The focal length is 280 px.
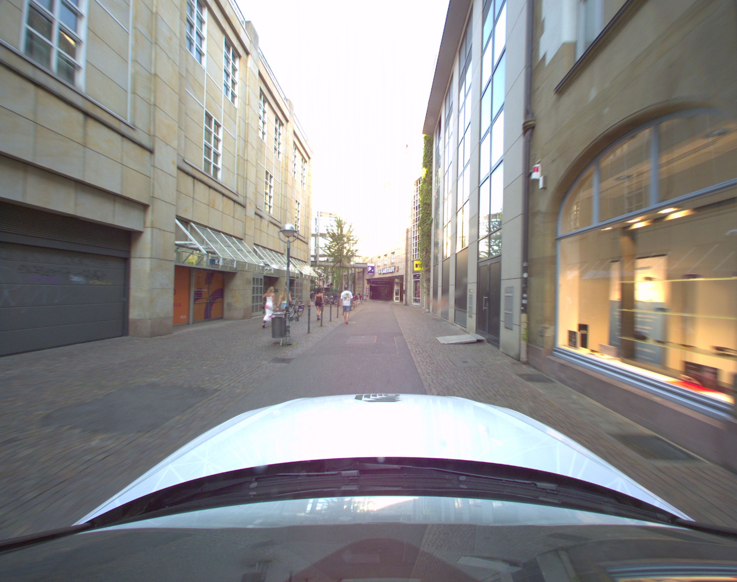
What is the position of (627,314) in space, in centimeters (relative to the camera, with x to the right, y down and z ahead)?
(434, 42, 472)

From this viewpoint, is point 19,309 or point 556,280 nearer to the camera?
point 556,280

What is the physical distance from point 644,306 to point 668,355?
76 cm

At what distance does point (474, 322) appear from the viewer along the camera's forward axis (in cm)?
901

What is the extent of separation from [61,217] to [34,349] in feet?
9.78

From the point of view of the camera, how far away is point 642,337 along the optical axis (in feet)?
12.4

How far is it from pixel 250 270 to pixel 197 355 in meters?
8.16

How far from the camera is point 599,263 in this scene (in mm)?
5542

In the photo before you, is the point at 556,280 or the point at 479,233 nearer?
the point at 556,280

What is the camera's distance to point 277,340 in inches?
334

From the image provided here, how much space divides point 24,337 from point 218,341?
369cm

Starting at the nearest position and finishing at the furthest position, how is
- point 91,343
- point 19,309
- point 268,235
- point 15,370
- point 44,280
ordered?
point 15,370 < point 19,309 < point 44,280 < point 91,343 < point 268,235

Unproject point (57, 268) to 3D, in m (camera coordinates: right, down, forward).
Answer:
(-7.43, -0.48, 6.48)

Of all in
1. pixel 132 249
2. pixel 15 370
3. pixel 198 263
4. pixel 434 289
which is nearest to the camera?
pixel 15 370

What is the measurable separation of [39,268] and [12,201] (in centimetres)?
148

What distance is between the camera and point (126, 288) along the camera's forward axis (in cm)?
821

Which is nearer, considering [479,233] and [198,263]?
[479,233]

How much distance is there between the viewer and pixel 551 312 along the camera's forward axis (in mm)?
5260

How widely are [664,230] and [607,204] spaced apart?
128 centimetres

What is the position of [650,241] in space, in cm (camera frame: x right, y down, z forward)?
(472, -81, 469)

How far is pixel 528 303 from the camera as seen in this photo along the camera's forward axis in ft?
19.1

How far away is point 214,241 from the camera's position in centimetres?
1136

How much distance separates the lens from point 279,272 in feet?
49.6
